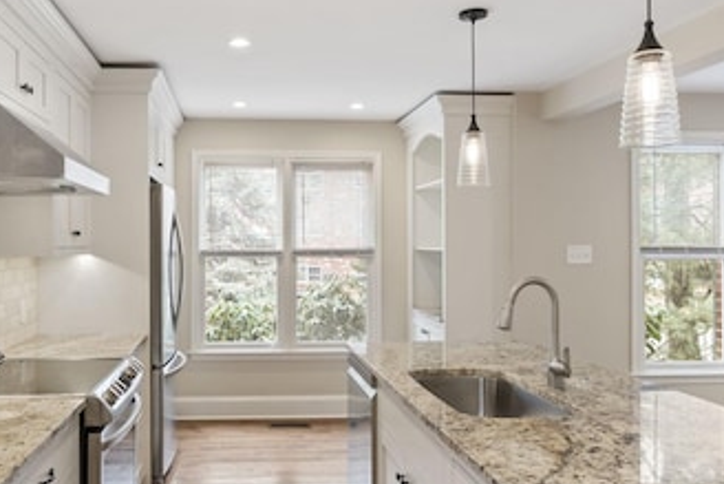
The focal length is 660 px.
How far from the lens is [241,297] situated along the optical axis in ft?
17.9

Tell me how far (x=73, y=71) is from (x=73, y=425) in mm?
2020

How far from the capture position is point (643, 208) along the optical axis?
203 inches

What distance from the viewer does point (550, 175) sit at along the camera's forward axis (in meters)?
4.93

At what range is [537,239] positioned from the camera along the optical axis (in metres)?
4.92

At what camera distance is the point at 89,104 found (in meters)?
3.62

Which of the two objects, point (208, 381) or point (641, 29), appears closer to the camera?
point (641, 29)

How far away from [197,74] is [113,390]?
232 cm

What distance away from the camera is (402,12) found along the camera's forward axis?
3.07m

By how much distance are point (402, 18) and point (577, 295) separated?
8.79 feet

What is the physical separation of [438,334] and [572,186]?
1.42 meters

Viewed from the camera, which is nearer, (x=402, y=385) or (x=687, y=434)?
(x=687, y=434)

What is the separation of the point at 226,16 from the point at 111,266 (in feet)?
5.05

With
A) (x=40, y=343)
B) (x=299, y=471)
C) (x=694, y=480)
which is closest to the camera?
(x=694, y=480)

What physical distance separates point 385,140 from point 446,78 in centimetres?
141

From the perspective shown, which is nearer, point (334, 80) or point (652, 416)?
point (652, 416)

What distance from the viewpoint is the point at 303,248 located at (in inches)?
218

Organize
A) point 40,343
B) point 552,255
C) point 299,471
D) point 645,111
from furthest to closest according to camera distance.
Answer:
1. point 552,255
2. point 299,471
3. point 40,343
4. point 645,111

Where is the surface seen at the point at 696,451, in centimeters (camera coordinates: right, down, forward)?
(81, 52, 176)

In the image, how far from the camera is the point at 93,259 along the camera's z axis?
3589mm

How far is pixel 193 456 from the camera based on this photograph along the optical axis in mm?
4351

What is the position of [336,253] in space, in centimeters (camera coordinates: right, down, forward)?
(-24, 9, 559)

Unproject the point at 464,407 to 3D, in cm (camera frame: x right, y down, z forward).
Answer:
(40, 68, 279)
